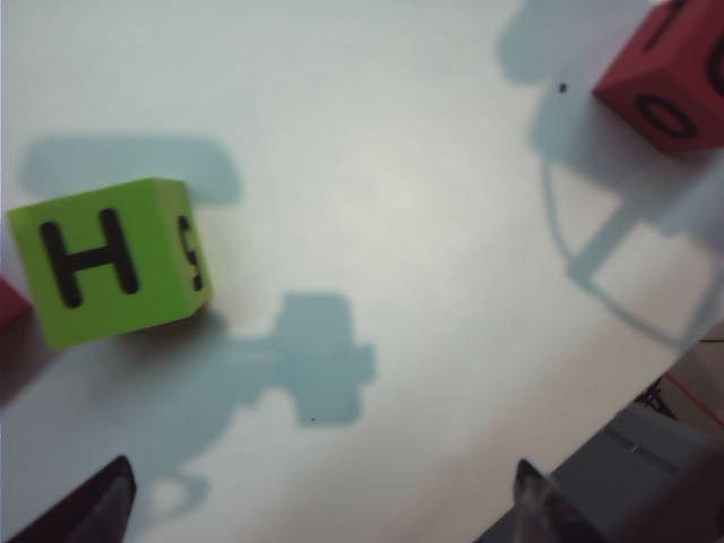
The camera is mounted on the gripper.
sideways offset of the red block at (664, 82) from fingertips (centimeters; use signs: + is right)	+12
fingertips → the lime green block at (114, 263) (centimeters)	13
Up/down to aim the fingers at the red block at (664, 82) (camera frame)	up
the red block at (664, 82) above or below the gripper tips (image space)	above
